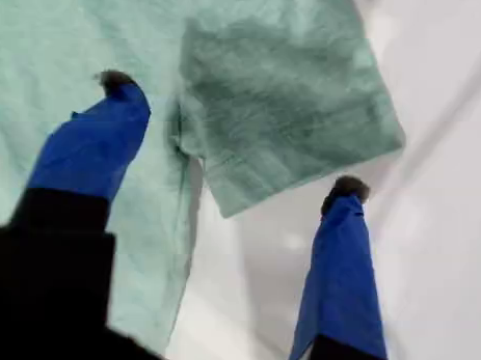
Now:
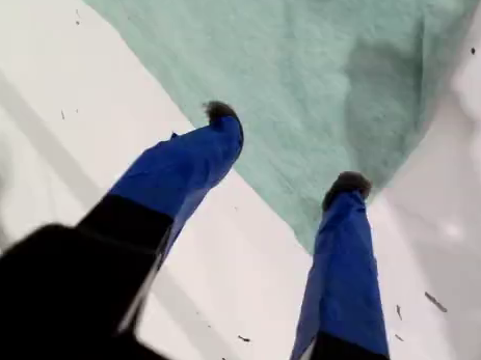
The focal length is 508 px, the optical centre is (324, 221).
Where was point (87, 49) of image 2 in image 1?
out of view
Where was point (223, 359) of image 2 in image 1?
out of view
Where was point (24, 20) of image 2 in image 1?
out of view
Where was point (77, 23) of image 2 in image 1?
out of view
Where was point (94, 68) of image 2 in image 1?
out of view
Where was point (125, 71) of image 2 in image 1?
out of view
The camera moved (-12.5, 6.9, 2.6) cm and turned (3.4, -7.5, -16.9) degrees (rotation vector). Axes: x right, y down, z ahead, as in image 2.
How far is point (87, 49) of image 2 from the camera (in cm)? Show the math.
Same point in image 1: out of view, so can't triangulate
Depth ≈ 38.8 cm
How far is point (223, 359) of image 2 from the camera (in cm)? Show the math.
Same point in image 1: out of view, so can't triangulate
Depth ≈ 39.9 cm
